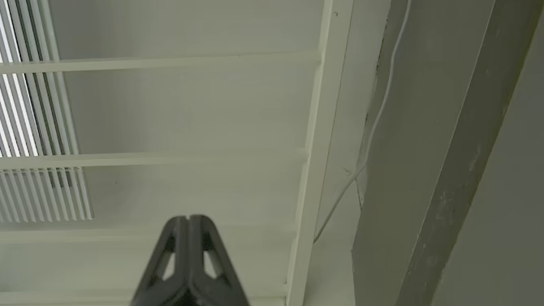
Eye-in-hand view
(1) Report the depth value at the surface at (298, 181). (in centimetres)
Solution: 112.5 cm
(2) Depth comparison between the surface at (344, 253) and the surface at (532, 23): which is farther?
Solution: the surface at (344, 253)
(3) Compute the depth of the surface at (464, 36) in camera coordinates. (in centimetres)
Solution: 68.8 cm
(4) closer one? the surface at (296, 175) / the surface at (2, 43)
Solution: the surface at (2, 43)
